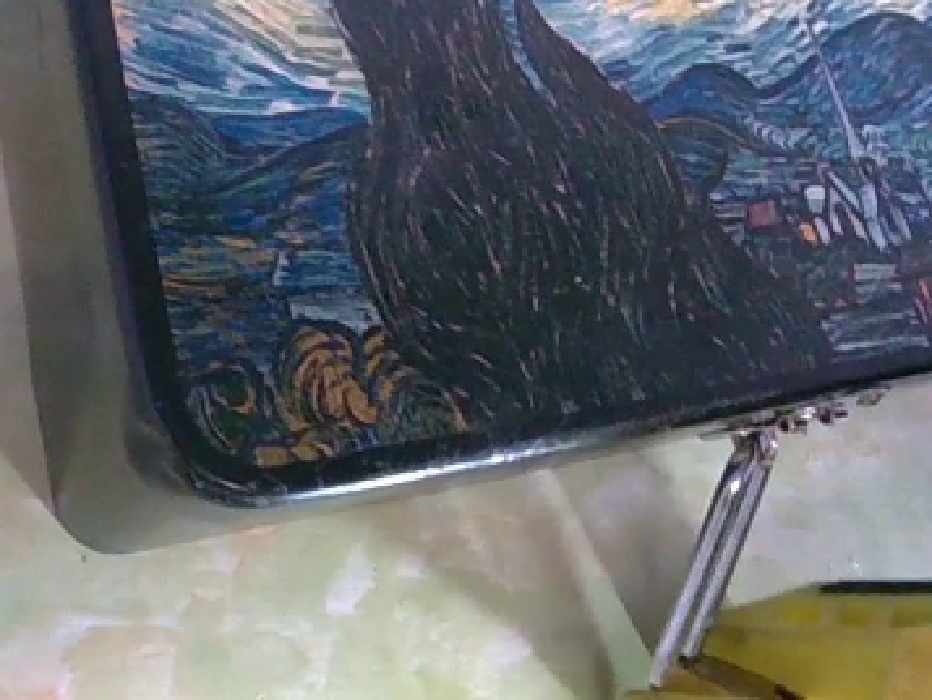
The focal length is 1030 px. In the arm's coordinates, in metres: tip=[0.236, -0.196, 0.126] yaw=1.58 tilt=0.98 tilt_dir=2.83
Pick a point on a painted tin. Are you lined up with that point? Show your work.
Painted tin: pixel (567, 56)
Spot straight below the gripper: (110, 662)
Gap right in the image ≈ 0.045 m
Gap up in the image ≈ 0.092 m
Image right, in the arm's axes = (cos(yaw), sin(yaw)) = (cos(1.58), sin(1.58)) = (-0.009, 1.000)
Image up, in the arm's axes = (-sin(yaw), cos(yaw)) = (-1.000, -0.009)
Move = gap right × image right + gap up × image up = 0.045 × (-0.009, 1.000) + 0.092 × (-1.000, -0.009) = (-0.092, 0.044) m
New position = tip + move = (0.236, -0.196) + (-0.092, 0.044) = (0.144, -0.152) m
Distance to move = √((-0.092)² + 0.044²) = 0.102 m
Lined up (within 0.02 m)? 0.102 ≥ 0.02, so no
